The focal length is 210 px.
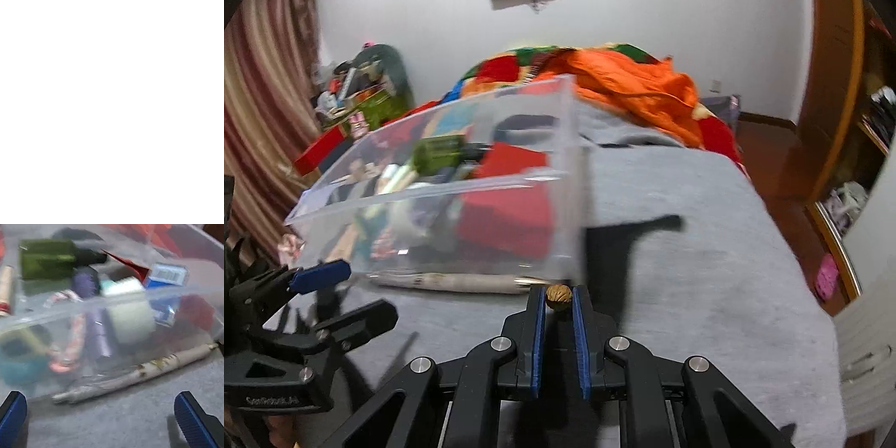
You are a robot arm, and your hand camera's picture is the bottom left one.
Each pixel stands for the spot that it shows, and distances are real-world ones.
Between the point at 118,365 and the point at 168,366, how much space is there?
41 mm

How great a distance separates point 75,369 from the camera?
11.9 centimetres

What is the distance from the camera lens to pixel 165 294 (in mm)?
99

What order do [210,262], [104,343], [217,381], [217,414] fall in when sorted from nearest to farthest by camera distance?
[104,343] → [217,414] → [217,381] → [210,262]

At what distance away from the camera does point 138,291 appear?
96 millimetres

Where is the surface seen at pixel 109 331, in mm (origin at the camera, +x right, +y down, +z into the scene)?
(-1, -2, 103)

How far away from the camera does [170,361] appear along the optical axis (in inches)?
6.02

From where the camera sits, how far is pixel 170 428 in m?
0.127

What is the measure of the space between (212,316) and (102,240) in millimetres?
155

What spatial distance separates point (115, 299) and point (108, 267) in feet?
0.537

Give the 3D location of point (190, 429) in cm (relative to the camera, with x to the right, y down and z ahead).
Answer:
(3.8, 4.5, 9.0)

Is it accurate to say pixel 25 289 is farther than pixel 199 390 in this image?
Yes

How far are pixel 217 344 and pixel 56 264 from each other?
17.1cm

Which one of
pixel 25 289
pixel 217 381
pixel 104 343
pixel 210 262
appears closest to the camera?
pixel 104 343

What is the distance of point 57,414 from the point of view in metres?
0.124

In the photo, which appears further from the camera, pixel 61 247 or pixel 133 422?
pixel 61 247

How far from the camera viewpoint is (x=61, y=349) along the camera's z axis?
0.323 feet

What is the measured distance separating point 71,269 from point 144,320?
0.412 ft

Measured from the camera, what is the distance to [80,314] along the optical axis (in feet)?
0.277

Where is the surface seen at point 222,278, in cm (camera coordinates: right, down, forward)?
(10.2, -5.2, 17.2)

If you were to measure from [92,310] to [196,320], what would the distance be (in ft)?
0.261

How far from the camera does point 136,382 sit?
0.143 metres

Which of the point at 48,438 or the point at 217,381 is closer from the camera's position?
the point at 48,438
